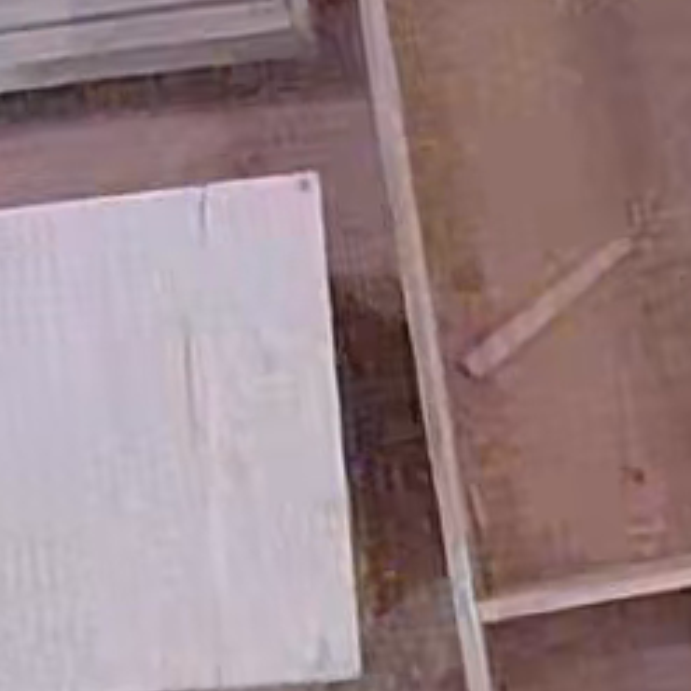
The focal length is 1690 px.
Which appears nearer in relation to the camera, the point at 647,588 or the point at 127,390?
the point at 127,390

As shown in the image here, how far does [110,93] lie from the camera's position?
0.592 m

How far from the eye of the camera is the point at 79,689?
462 millimetres

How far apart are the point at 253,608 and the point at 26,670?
0.067 m

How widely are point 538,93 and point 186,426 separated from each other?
0.683 ft

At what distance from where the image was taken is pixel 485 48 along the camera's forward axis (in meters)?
0.601

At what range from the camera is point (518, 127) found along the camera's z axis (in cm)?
59.7

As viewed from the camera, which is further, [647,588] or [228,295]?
[647,588]

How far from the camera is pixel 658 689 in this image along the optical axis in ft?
1.815

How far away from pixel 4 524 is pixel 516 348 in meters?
0.197

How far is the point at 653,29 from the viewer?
1.962 ft

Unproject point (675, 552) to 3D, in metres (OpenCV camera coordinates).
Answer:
(0.110, 0.069, 0.565)

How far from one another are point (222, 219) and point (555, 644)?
194 mm

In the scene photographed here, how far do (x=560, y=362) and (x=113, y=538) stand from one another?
0.187m

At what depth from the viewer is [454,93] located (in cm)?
59.9

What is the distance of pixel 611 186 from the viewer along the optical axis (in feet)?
1.943

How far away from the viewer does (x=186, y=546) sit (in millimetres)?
460

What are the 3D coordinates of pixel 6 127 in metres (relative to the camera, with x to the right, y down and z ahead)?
(-0.119, -0.077, 0.591)

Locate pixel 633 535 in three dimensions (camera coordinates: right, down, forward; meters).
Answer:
(0.096, 0.064, 0.568)

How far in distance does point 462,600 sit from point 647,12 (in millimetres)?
236

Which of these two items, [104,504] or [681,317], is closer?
[104,504]
